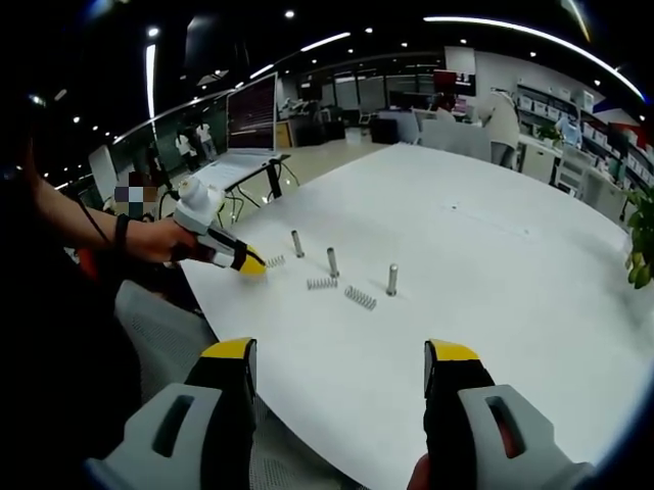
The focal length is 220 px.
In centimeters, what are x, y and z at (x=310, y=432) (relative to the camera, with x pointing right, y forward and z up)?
(-3.0, 18.3, -21.3)

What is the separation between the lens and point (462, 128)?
38.15 inches

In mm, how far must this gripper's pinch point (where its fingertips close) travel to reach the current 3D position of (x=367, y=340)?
167

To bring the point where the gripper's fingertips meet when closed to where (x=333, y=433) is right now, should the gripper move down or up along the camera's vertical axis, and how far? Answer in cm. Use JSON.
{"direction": "down", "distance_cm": 14.8}

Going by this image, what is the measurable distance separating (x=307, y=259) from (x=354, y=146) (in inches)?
174.45

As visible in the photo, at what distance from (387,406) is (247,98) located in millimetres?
813

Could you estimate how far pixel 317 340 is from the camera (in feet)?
0.935

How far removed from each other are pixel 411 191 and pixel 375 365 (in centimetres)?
51.0

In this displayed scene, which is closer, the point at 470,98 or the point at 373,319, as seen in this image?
the point at 373,319

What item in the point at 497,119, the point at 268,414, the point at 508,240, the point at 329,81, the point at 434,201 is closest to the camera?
the point at 268,414

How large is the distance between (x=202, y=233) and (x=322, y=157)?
3896 mm

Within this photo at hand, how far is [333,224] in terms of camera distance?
0.509 m

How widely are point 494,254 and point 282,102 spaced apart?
19.835 ft

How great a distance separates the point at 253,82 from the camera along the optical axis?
18.82 inches

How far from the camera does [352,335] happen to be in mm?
285

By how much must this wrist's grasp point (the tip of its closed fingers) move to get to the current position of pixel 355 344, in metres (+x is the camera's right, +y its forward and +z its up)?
(0.022, 0.147, -0.067)

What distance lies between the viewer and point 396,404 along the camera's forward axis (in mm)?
199

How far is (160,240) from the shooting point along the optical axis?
0.241 meters

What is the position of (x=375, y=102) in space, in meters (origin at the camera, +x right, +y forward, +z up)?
(0.987, 4.402, 3.638)

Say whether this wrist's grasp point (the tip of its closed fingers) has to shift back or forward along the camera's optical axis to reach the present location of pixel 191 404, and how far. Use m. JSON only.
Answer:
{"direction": "back", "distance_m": 0.080}

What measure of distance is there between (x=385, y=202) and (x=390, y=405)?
48.1cm

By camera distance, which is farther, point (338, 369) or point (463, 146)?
point (463, 146)

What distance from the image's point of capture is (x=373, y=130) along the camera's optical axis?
422.1cm

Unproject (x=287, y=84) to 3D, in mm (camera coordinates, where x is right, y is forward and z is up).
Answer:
(-1280, 4442, 4420)

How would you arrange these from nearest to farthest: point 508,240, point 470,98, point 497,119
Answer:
point 508,240, point 497,119, point 470,98

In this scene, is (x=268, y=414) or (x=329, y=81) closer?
(x=268, y=414)

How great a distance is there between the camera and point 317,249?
0.442 m
